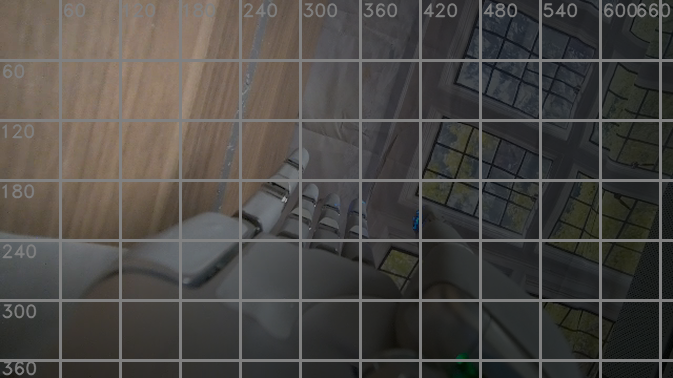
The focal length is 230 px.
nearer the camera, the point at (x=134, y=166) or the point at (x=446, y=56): the point at (x=134, y=166)
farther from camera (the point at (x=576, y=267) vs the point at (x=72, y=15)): the point at (x=576, y=267)
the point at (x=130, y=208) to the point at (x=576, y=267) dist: 83.0 cm
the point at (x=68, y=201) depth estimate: 10.5 cm
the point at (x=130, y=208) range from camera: 13.9 cm
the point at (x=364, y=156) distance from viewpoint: 49.7 cm
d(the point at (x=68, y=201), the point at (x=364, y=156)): 43.6 cm
